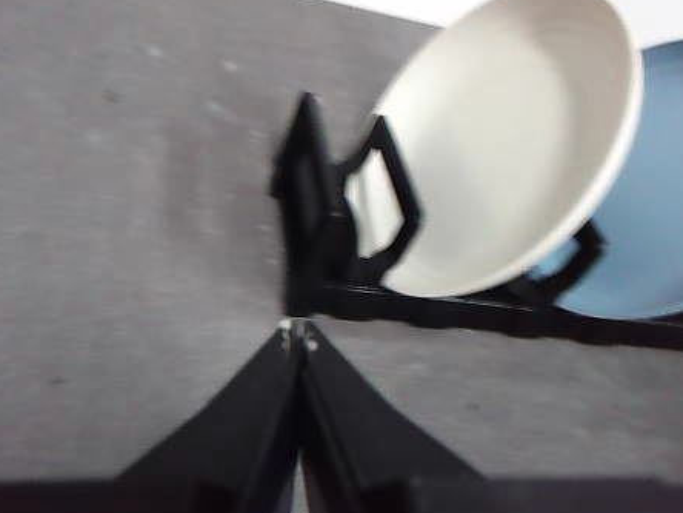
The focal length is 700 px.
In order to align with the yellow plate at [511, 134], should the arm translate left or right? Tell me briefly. For the yellow plate, it's right.
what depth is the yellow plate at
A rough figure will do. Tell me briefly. It's roughly 41 centimeters from the lens.
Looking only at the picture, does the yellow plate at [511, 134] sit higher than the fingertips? Yes.
